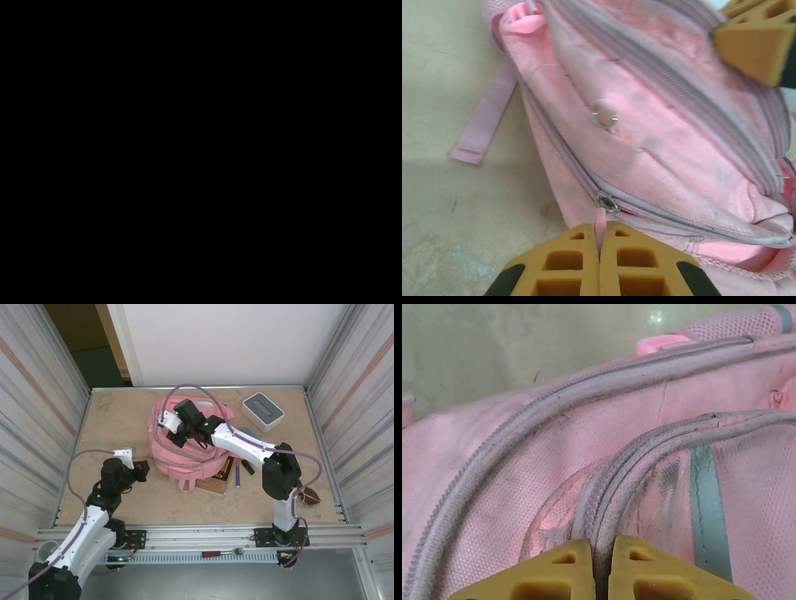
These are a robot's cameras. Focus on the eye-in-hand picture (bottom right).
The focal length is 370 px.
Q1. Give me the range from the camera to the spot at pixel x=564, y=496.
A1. 0.113 meters or so.

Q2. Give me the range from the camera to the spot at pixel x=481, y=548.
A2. 0.106 meters or so.

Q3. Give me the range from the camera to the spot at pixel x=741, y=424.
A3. 0.129 meters or so.

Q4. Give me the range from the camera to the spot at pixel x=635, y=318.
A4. 0.327 meters or so.

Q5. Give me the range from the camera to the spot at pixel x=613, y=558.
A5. 0.080 meters or so.

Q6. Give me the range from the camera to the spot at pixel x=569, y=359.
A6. 0.307 meters or so.

